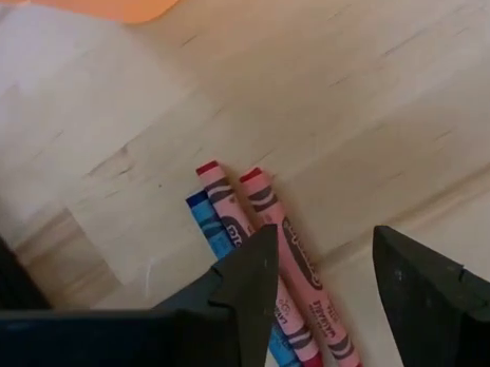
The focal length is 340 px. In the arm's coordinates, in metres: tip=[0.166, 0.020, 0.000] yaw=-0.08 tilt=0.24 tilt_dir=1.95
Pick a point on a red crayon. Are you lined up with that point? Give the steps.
Red crayon: at (298, 271)
Where the gripper would land: (327, 228)
Gap right in the image ≈ -0.010 m
Gap up in the image ≈ -0.014 m
Image right, in the arm's axes = (cos(yaw), sin(yaw)) = (cos(-0.08), sin(-0.08)) = (0.997, -0.080)
Image up, in the arm's axes = (-sin(yaw), cos(yaw)) = (0.080, 0.997)
Move = gap right × image right + gap up × image up = -0.010 × (0.997, -0.080) + (-0.014) × (0.080, 0.997) = (-0.011, -0.013) m
Target = tip + move = (0.166, 0.020) + (-0.011, -0.013) = (0.155, 0.007) m
Length of the move = √((-0.011)² + (-0.013)²) = 0.017 m
Lined up (within 0.02 m)? 0.017 < 0.02, so yes
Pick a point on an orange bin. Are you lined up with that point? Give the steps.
Orange bin: at (129, 4)
Where the gripper would land: (327, 228)
Gap right in the image ≈ -0.070 m
Gap up in the image ≈ 0.079 m
Image right, in the arm's axes = (cos(yaw), sin(yaw)) = (cos(-0.08), sin(-0.08)) = (0.997, -0.080)
Image up, in the arm's axes = (-sin(yaw), cos(yaw)) = (0.080, 0.997)
Move = gap right × image right + gap up × image up = -0.070 × (0.997, -0.080) + 0.079 × (0.080, 0.997) = (-0.063, 0.084) m
Target = tip + move = (0.166, 0.020) + (-0.063, 0.084) = (0.103, 0.104) m
Length of the move = √((-0.063)² + 0.084²) = 0.105 m
Lined up (within 0.02 m)? 0.105 ≥ 0.02, so no
